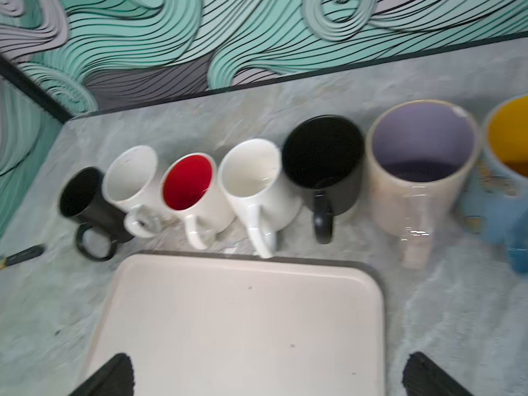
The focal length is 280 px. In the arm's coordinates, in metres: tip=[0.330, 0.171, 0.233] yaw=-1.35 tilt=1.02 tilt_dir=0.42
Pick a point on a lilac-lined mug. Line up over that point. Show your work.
Lilac-lined mug: pixel (422, 138)
Spot straight below the gripper: (332, 377)
Gap right in the picture ~ 0.126 m
Gap up in the picture ~ 0.199 m
Picture right, in the arm's axes = (cos(yaw), sin(yaw)) = (cos(-1.35), sin(-1.35)) = (0.219, -0.976)
Picture up, in the arm's axes = (-sin(yaw), cos(yaw)) = (0.976, 0.219)
Move = gap right * picture right + gap up * picture up = 0.126 * (0.219, -0.976) + 0.199 * (0.976, 0.219) = (0.222, -0.079) m
Goal = tip + move = (0.330, 0.171) + (0.222, -0.079) = (0.552, 0.092) m
Length of the move = sqrt(0.222**2 + (-0.079)**2) = 0.236 m
Lined up before moving (within 0.02 m)? 0.236 >= 0.02, so no
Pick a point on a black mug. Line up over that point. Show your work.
Black mug: pixel (324, 145)
Spot straight below the gripper: (332, 377)
Gap right in the picture ~ 0.028 m, after correcting for the viewing angle (in raw pixels, the point is left of the landing spot)
Gap up in the picture ~ 0.224 m
Picture right, in the arm's axes = (cos(yaw), sin(yaw)) = (cos(-1.35), sin(-1.35)) = (0.219, -0.976)
Picture up, in the arm's axes = (-sin(yaw), cos(yaw)) = (0.976, 0.219)
Move = gap right * picture right + gap up * picture up = 0.028 * (0.219, -0.976) + 0.224 * (0.976, 0.219) = (0.225, 0.022) m
Goal = tip + move = (0.330, 0.171) + (0.225, 0.022) = (0.555, 0.193) m
Length of the move = sqrt(0.225**2 + 0.022**2) = 0.226 m
Lined up before moving (within 0.02 m)? 0.226 >= 0.02, so no
